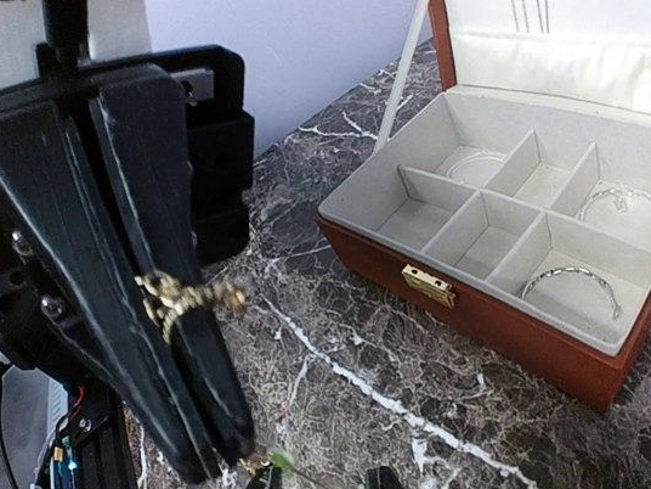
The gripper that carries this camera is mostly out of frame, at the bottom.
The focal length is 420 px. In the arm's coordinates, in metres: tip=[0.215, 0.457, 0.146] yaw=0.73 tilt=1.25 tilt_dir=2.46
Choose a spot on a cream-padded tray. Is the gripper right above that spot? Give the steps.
Cream-padded tray: at (501, 187)
Where the gripper would land: (322, 485)
Error right in the picture: about 0.095 m
Error up in the picture: about 0.218 m
Picture right, in the arm's axes = (cos(yaw), sin(yaw)) = (cos(0.73), sin(0.73)) = (0.745, 0.667)
Picture up, in the arm's axes = (-sin(yaw), cos(yaw)) = (-0.667, 0.745)
Move = error right * picture right + error up * picture up = 0.095 * (0.745, 0.667) + 0.218 * (-0.667, 0.745) = (-0.075, 0.226) m
New position = tip + move = (0.215, 0.457) + (-0.075, 0.226) = (0.140, 0.683) m
Distance to move = sqrt((-0.075)^2 + 0.226^2) = 0.238 m
Lined up (within 0.02 m)? 0.238 >= 0.02, so no
